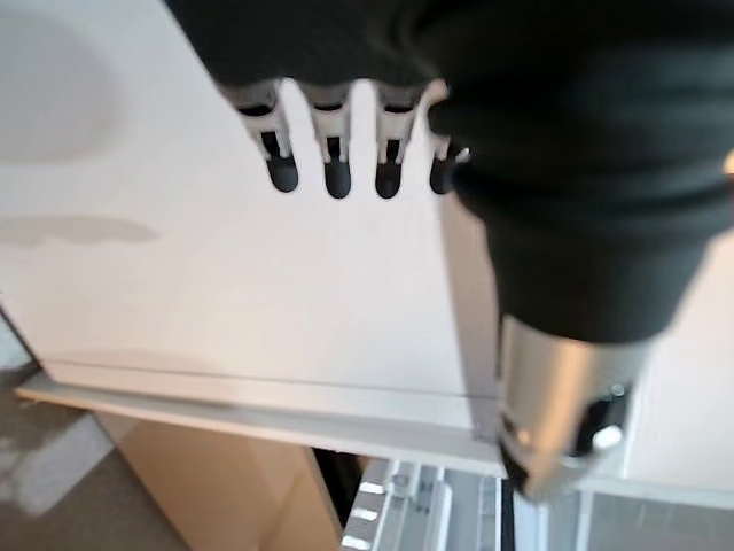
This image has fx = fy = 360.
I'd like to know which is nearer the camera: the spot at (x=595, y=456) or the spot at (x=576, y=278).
Depth-wise, of the spot at (x=595, y=456) and the spot at (x=576, y=278), the nearer is the spot at (x=576, y=278).
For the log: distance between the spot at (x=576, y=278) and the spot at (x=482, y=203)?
Measured in 3D, the distance from the spot at (x=576, y=278) to the spot at (x=482, y=203) is 0.021m.
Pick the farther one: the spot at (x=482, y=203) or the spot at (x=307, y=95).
Checking the spot at (x=482, y=203) against the spot at (x=307, y=95), the farther from the camera turns out to be the spot at (x=307, y=95).
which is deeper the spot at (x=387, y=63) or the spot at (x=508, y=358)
Given the spot at (x=387, y=63) and the spot at (x=508, y=358), the farther one from the lens is the spot at (x=508, y=358).
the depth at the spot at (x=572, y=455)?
The spot at (x=572, y=455) lies at roughly 0.095m from the camera.
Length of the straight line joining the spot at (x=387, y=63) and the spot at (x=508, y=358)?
A string stretched from the spot at (x=387, y=63) to the spot at (x=508, y=358) would measure 0.070m.
